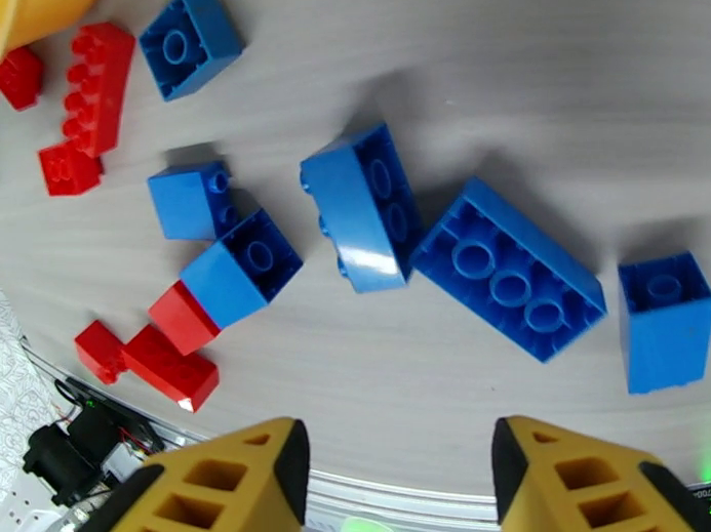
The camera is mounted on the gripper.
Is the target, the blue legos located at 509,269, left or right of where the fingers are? Right.
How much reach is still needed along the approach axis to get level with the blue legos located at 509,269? Around 5.3cm.
